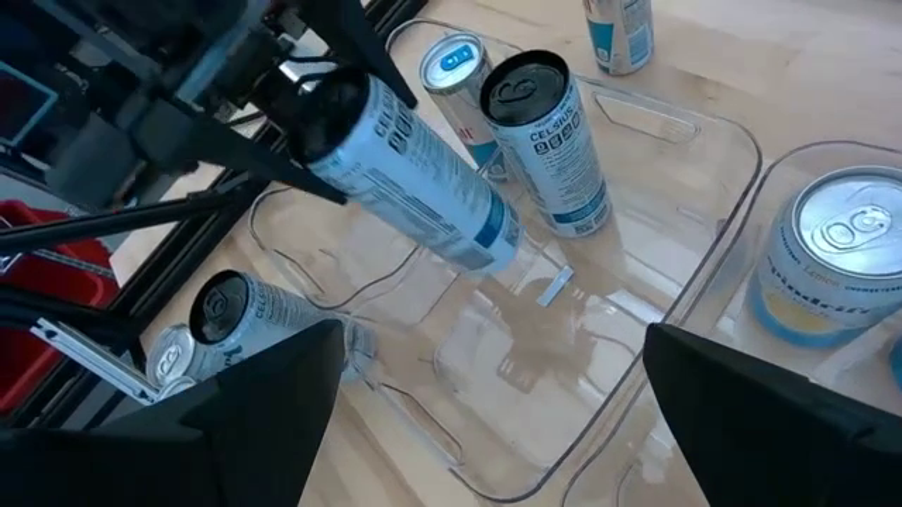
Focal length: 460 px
1. Suppose someone mistakenly exchanged the positions of the black-topped soda can near (423,178) and the silver-topped can near (860,231). Would the black-topped soda can near (423,178) end up on the left or right of the silver-topped can near (860,231) from this camera's view?
right
2. If I crop the image to keep only what lies right of the gripper, will the silver-topped can near (860,231) still be in the crop?
yes
